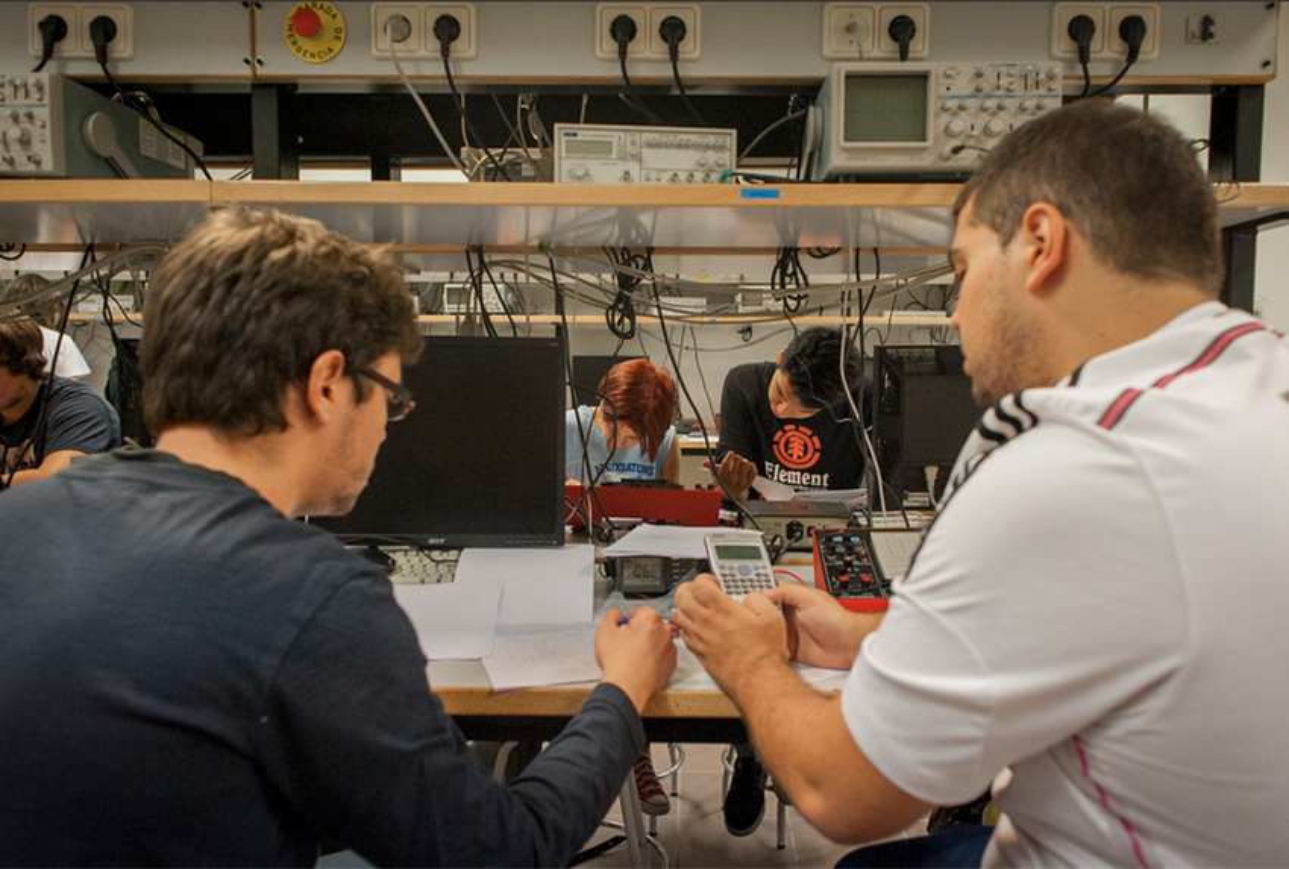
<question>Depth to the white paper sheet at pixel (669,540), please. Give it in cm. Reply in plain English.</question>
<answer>The depth of the white paper sheet at pixel (669,540) is 163.4 cm.</answer>
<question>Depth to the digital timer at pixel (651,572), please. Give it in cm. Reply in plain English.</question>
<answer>The depth of the digital timer at pixel (651,572) is 151.9 cm.</answer>
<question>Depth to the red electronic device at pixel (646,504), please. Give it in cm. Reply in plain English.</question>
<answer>The depth of the red electronic device at pixel (646,504) is 189.1 cm.</answer>
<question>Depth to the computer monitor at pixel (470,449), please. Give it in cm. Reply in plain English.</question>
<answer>The depth of the computer monitor at pixel (470,449) is 163.2 cm.</answer>
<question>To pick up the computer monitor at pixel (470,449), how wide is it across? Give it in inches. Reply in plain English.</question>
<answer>The real-world width of the computer monitor at pixel (470,449) is close to 17.6 in.</answer>
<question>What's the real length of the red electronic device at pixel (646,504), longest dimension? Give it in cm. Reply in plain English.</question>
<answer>The longest side of the red electronic device at pixel (646,504) is approximately 30.9 cm.</answer>
